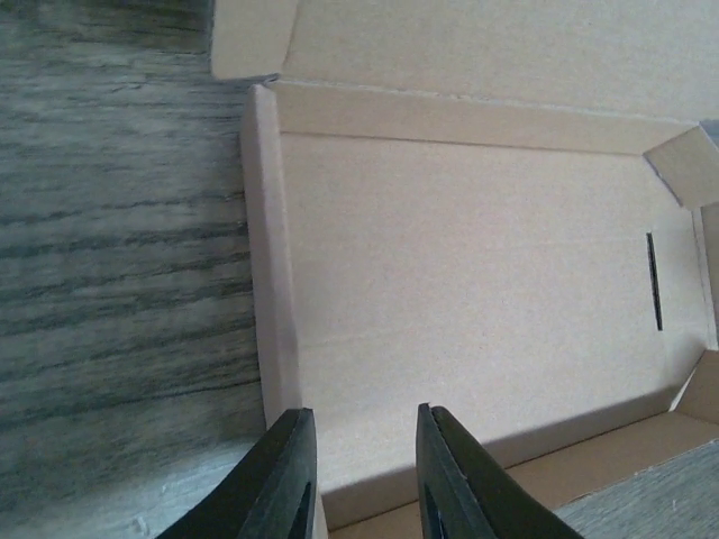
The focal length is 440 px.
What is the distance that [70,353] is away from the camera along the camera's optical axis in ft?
0.376

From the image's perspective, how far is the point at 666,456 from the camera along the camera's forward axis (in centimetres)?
17.6

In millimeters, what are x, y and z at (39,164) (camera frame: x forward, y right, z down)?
(114, -85, -29)

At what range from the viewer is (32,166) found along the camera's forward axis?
0.113 metres

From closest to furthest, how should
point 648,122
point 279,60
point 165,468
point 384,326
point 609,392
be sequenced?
point 279,60 < point 165,468 < point 384,326 < point 648,122 < point 609,392

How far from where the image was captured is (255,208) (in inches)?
4.68

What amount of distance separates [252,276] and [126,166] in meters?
0.047

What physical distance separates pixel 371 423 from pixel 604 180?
0.160 m

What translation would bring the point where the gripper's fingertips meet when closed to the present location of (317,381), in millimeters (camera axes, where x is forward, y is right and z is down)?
(48, -16, 0)

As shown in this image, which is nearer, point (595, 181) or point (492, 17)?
point (492, 17)

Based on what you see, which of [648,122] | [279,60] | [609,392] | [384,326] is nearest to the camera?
[279,60]

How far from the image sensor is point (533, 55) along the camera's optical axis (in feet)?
0.394

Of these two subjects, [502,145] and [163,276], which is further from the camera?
[502,145]

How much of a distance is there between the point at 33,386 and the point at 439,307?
0.414 feet

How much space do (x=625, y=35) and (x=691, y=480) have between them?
0.225 metres

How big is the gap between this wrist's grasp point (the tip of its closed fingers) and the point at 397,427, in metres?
0.064

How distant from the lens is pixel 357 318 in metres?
0.151

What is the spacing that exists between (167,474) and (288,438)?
6.9cm

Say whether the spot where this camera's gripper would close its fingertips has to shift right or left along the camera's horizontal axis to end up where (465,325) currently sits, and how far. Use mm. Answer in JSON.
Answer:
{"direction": "right", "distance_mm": 39}

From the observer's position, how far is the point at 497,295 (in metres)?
0.177

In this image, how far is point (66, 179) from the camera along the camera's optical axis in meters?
0.117

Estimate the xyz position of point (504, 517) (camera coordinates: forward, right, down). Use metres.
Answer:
(0.053, 0.017, 0.029)

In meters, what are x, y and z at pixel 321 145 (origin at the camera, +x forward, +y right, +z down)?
(0.148, -0.014, -0.043)

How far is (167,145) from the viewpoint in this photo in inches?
5.04

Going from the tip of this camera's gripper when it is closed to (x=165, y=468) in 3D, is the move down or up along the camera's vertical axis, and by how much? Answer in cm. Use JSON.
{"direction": "down", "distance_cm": 2.0}

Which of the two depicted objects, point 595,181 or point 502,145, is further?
point 595,181

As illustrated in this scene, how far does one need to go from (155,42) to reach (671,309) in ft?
0.845
